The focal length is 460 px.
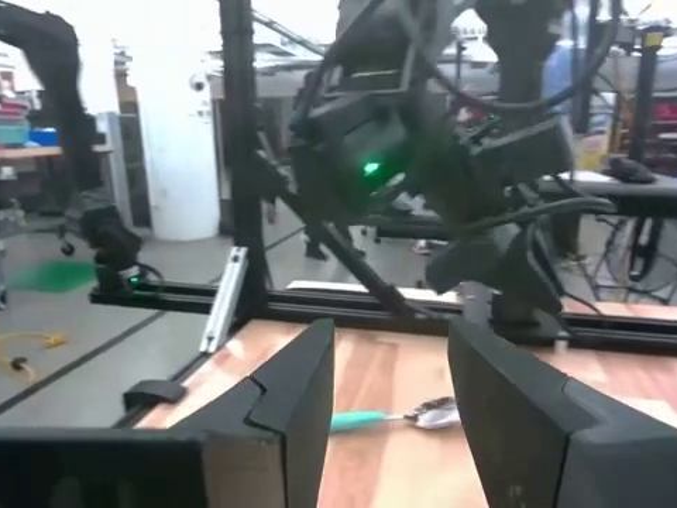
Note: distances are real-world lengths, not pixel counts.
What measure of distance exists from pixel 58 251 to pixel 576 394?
5.020m

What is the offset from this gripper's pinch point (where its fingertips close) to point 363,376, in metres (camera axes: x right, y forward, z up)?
(0.015, 0.398, -0.116)

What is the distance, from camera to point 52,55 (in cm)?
61.3

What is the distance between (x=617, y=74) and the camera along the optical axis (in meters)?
1.254

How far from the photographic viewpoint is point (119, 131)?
4501 millimetres

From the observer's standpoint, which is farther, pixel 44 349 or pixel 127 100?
pixel 127 100

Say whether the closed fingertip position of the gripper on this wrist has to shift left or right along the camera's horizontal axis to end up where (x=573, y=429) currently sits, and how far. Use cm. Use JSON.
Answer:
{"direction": "right", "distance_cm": 1.7}

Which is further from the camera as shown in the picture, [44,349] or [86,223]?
[44,349]

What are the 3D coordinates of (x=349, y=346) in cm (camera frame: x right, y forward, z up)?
(1.4, 58.1, -11.7)

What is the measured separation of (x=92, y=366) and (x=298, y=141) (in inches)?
94.28

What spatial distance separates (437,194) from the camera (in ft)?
1.087

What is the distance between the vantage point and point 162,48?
4.023 m

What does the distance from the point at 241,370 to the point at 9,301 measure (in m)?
3.385

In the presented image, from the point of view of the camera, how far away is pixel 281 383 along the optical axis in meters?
0.071

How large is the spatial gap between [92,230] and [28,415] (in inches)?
65.24

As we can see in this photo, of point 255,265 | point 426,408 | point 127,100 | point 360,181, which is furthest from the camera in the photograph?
point 127,100

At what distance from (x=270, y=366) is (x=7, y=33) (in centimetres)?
71.5

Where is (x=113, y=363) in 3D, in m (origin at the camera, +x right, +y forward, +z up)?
(-1.127, 2.301, -0.548)

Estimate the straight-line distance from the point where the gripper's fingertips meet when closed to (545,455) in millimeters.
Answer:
49

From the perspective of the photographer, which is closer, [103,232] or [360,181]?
[360,181]

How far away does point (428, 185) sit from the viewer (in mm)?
330

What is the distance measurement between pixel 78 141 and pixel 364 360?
0.498 metres

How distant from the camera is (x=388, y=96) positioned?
293mm

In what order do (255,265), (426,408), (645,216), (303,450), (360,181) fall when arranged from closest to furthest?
(303,450) → (360,181) → (426,408) → (255,265) → (645,216)

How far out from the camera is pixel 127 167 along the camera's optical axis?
4602 mm

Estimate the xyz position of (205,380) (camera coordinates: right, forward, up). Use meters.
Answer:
(-0.147, 0.506, -0.139)

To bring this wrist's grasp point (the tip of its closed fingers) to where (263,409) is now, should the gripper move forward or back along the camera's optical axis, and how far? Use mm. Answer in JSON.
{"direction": "back", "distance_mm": 46}
